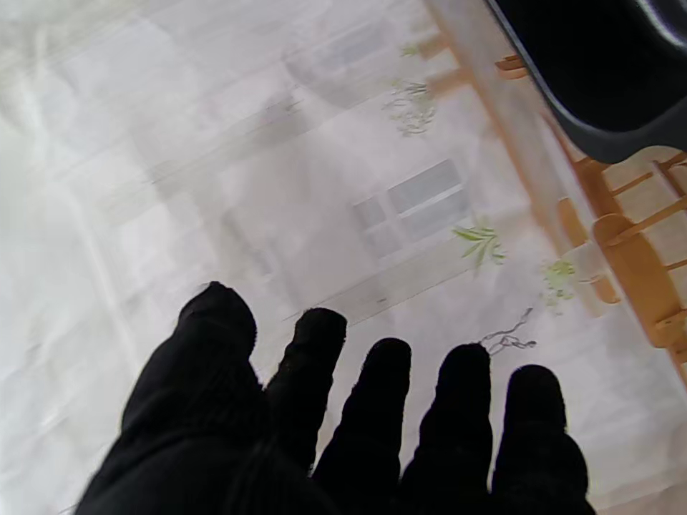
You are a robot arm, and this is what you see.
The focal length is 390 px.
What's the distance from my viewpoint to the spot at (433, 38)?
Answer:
It's roughly 0.549 meters from the lens.
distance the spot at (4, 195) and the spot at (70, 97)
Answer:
Best guess: 0.179 meters.
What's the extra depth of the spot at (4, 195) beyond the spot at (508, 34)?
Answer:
Roughly 0.352 meters.
